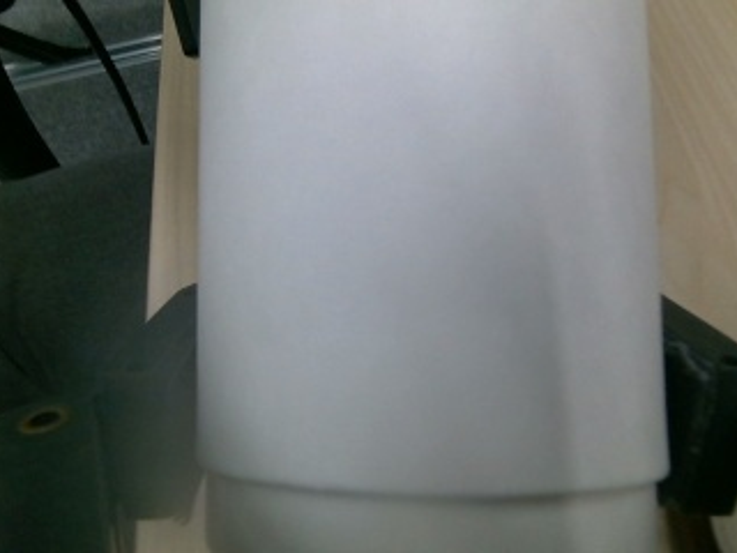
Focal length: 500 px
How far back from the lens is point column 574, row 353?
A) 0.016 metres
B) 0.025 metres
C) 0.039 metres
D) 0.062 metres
D) 0.062 metres

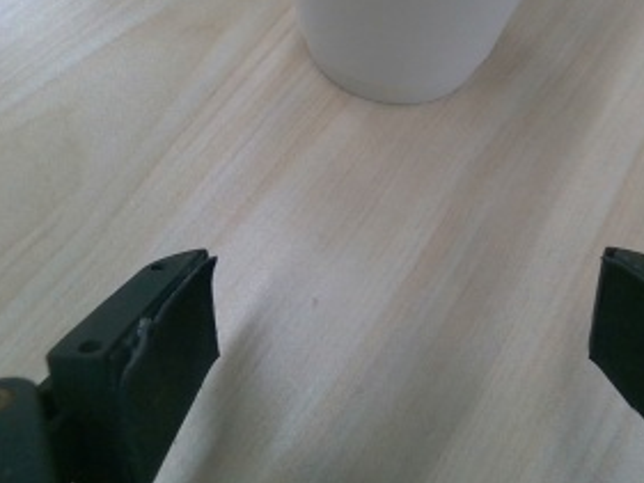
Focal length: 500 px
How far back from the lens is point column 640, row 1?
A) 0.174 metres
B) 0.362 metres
A) 0.174 metres

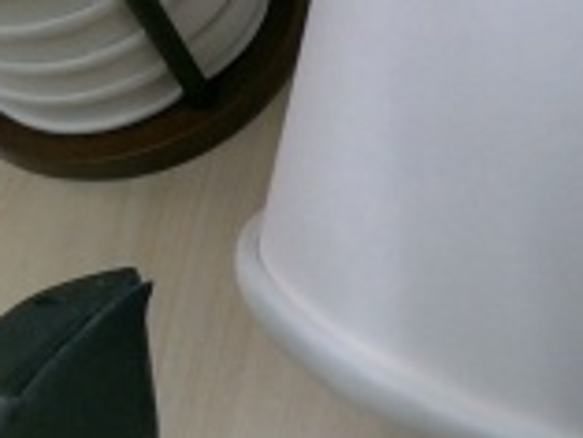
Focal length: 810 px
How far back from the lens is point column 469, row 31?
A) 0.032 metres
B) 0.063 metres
B) 0.063 metres

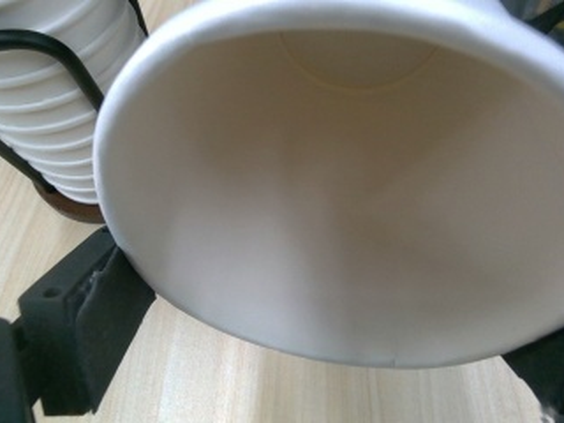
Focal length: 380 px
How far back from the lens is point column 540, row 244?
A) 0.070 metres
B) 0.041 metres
A) 0.070 metres

